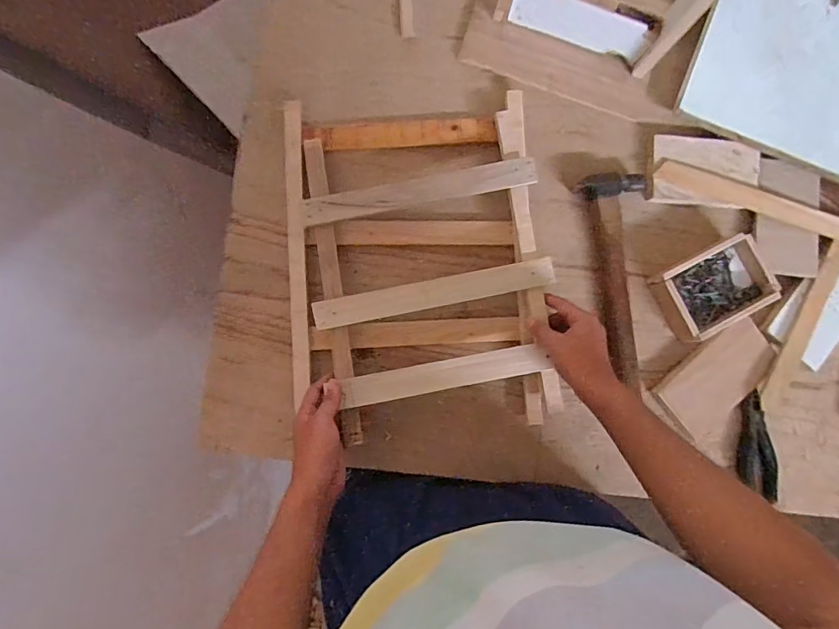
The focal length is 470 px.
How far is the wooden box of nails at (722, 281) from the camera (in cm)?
60.5
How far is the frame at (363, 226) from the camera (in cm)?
59.6
